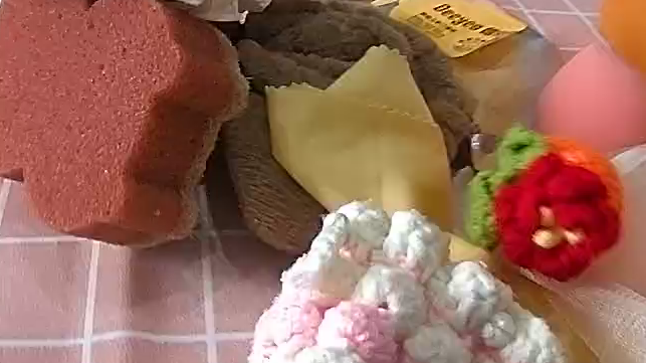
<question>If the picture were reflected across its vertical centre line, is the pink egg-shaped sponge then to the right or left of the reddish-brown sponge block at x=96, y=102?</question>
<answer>Left</answer>
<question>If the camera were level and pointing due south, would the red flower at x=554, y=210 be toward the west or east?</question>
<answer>West</answer>
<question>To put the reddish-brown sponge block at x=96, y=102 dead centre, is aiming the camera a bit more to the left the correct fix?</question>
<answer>Yes</answer>
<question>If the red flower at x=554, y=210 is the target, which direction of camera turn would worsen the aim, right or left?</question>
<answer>Left</answer>
